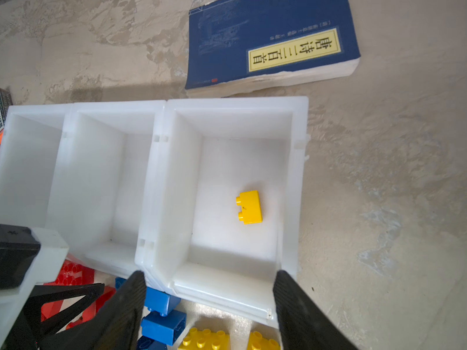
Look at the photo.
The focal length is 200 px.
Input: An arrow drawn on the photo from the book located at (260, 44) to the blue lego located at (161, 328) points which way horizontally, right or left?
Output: Left
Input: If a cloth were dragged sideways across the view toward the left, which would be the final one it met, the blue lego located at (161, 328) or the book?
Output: The blue lego
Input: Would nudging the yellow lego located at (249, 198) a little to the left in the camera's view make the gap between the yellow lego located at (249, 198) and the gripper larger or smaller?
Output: Smaller
